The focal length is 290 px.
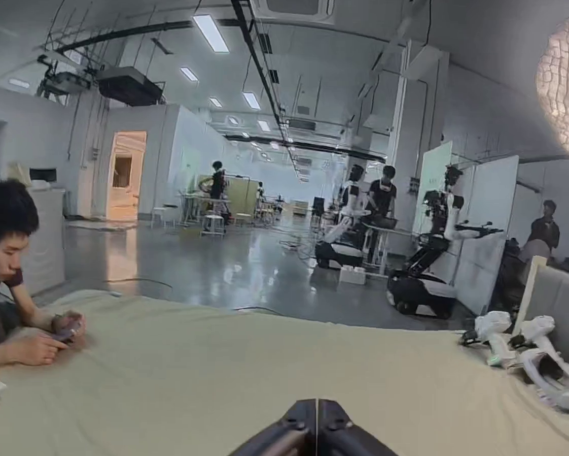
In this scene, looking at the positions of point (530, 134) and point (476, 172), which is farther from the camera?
point (530, 134)

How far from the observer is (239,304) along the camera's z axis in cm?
238.5

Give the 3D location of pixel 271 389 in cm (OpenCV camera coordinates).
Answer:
(-3.8, 35.3, 56.8)

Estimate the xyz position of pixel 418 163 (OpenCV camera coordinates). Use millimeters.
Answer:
(2724, -1443, 5529)

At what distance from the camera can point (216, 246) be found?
4.752m

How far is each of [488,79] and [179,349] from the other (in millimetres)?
7882

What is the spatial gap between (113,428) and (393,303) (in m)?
2.716

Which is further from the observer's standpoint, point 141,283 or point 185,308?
point 141,283

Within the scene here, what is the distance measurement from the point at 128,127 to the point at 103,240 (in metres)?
3.552

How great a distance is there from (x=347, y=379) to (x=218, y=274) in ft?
8.985

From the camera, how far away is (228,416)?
0.462 m

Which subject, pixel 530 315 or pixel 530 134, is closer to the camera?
pixel 530 315

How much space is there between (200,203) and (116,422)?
20.892ft

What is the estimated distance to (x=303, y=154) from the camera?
6.942m

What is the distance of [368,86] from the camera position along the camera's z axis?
6525 millimetres

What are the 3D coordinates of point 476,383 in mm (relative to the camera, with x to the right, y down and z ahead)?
(550, 430, 613)

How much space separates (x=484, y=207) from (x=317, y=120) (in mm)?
5549

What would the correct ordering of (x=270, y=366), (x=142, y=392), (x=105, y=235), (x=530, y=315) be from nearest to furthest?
(x=142, y=392), (x=270, y=366), (x=530, y=315), (x=105, y=235)

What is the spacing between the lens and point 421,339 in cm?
90.5

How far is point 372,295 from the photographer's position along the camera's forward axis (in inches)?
120.62

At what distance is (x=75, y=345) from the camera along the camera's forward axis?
608mm

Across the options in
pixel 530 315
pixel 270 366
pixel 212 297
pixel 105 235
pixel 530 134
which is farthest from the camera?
pixel 530 134

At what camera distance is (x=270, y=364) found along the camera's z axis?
0.675m
